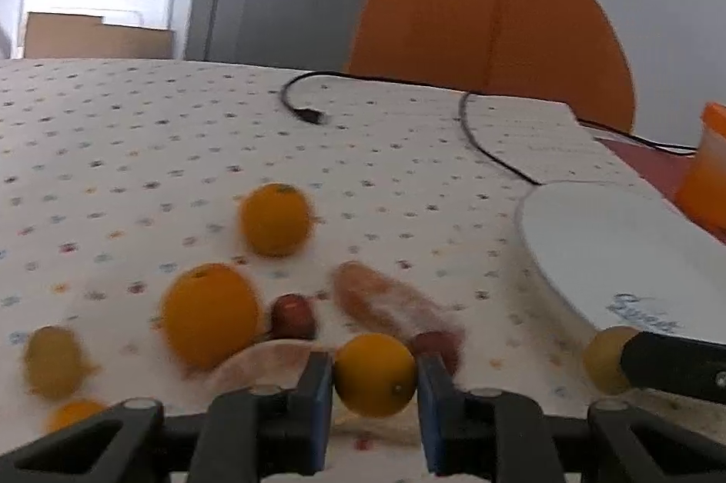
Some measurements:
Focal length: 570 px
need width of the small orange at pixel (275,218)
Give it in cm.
It measures about 3.7 cm.
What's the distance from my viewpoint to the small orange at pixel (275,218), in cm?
It's 28.3 cm away.
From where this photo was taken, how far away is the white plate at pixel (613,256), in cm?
36.9 cm, roughly.
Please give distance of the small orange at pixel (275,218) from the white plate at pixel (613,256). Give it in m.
approx 0.229 m
